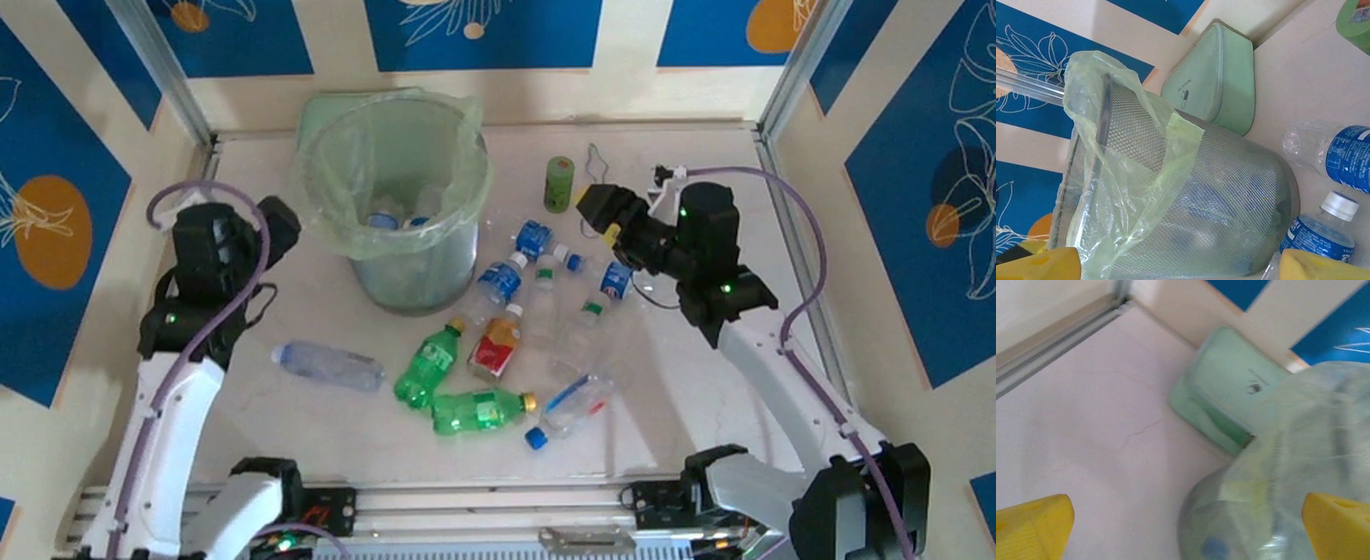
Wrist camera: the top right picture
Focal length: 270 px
| distance, fingertips to the pale-green box at (1215,75) (centimeters) | 42.6 |
| distance, fingertips to the bin at (1184,199) (centimeters) | 17.7 |
